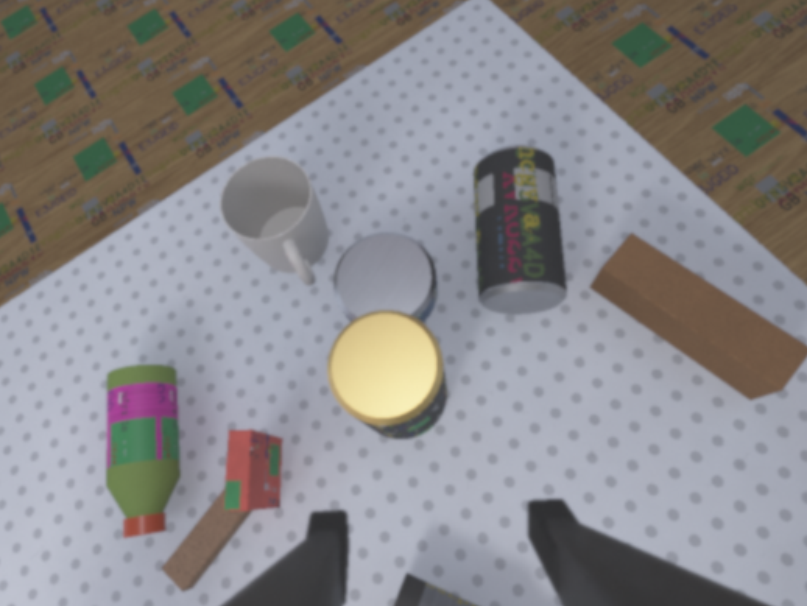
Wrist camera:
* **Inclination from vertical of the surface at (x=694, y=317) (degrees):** 89 deg
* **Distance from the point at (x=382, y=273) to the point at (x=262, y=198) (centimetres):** 13 centimetres
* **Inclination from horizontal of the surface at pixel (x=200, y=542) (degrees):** 0 deg
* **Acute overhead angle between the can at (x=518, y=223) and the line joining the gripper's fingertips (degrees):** 86 deg
